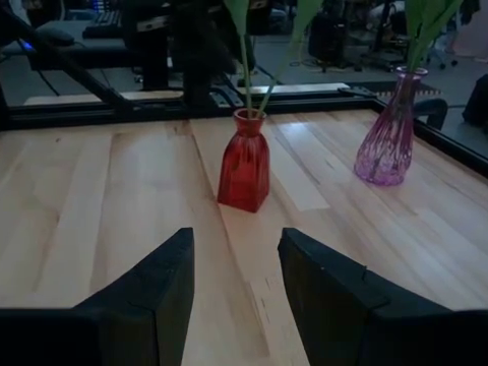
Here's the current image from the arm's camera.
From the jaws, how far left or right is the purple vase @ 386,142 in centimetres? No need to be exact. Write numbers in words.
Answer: right by twenty-two centimetres
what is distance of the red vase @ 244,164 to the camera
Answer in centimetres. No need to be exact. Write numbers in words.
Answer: thirty-seven centimetres
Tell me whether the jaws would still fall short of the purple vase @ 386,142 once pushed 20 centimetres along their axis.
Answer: yes
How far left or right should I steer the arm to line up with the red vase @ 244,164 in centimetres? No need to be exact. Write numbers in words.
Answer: right by three centimetres
